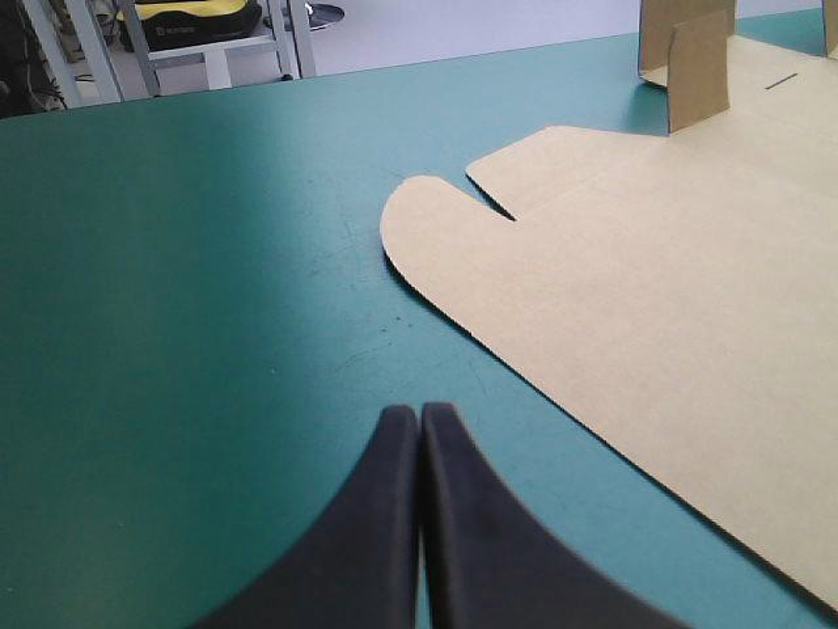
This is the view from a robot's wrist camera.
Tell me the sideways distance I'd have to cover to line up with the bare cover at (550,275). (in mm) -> Right 90 millimeters
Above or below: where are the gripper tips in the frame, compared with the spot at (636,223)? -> Below
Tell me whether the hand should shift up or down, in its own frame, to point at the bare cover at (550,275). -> Down
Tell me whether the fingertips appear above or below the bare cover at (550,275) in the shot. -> Below
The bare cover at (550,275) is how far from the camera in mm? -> 421 millimeters
